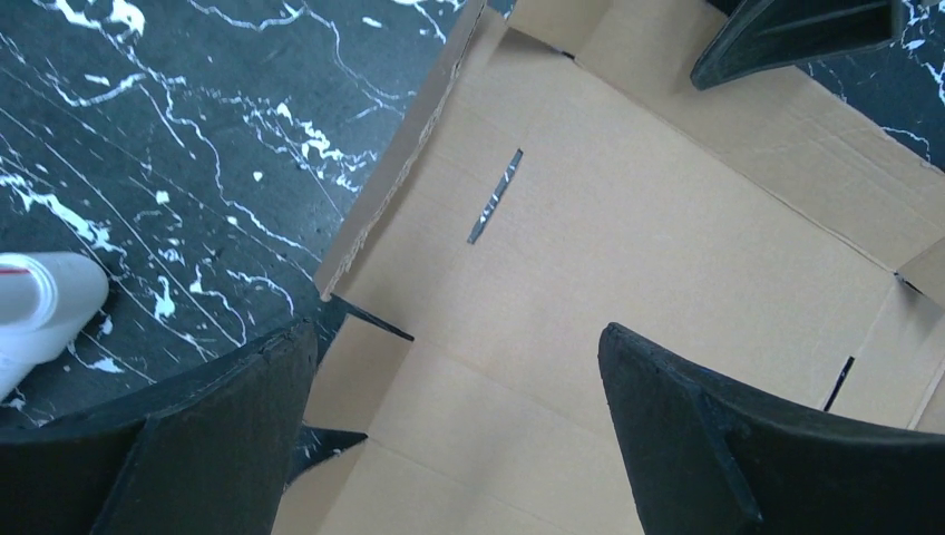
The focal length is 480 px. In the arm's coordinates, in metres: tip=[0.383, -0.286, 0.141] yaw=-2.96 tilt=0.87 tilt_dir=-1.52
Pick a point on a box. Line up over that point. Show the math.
Box: at (713, 216)
Going straight down, the gripper lands at: (425, 300)
Offset right in the picture ≈ 0.176 m
Offset up in the picture ≈ 0.049 m
Picture right, in the arm's axes = (cos(yaw), sin(yaw)) = (cos(-2.96), sin(-2.96)) = (-0.984, -0.181)
Picture up, in the arm's axes = (-sin(yaw), cos(yaw)) = (0.181, -0.984)
Move = offset right · picture right + offset up · picture up = 0.176 · (-0.984, -0.181) + 0.049 · (0.181, -0.984) = (-0.164, -0.080) m
New position = tip + move = (0.383, -0.286) + (-0.164, -0.080) = (0.219, -0.366) m
Distance to move = √((-0.164)² + (-0.080)²) = 0.182 m
Lined up to begin with (within 0.02 m)? 0.182 ≥ 0.02, so no
